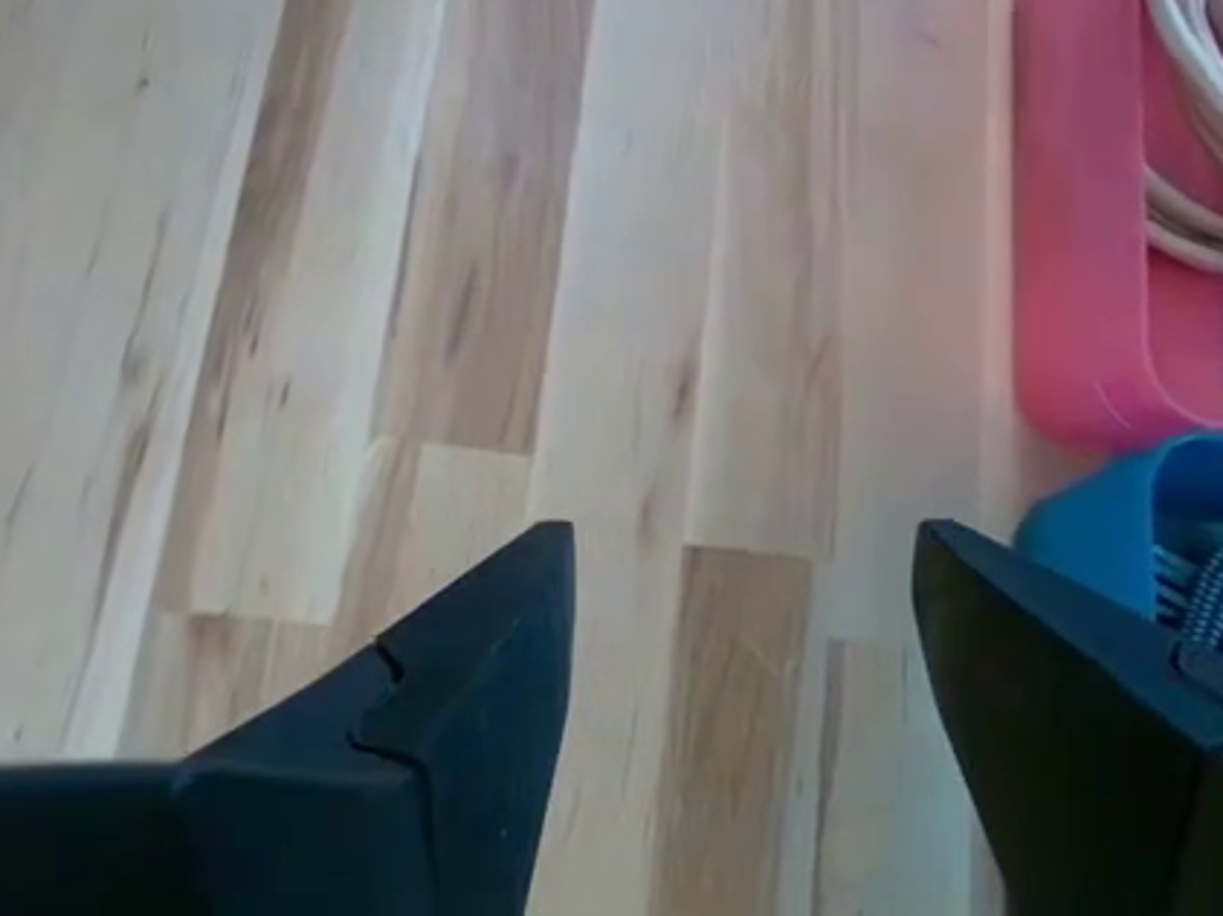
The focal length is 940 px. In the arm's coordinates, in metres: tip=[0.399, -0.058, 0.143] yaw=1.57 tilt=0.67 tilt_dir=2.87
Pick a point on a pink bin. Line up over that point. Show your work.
Pink bin: pixel (1076, 192)
Spot straight below the gripper: (595, 618)
Gap right in the image ≈ 0.132 m
Gap up in the image ≈ 0.120 m
Image right, in the arm's axes = (cos(yaw), sin(yaw)) = (cos(1.57), sin(1.57)) = (0.001, 1.000)
Image up, in the arm's axes = (-sin(yaw), cos(yaw)) = (-1.000, 0.001)
Move = gap right · image right + gap up · image up = 0.132 · (0.001, 1.000) + 0.120 · (-1.000, 0.001) = (-0.120, 0.132) m
Target = tip + move = (0.399, -0.058) + (-0.120, 0.132) = (0.279, 0.074) m
Distance to move = √((-0.120)² + 0.132²) = 0.178 m
Lined up already (within 0.02 m)? 0.178 ≥ 0.02, so no
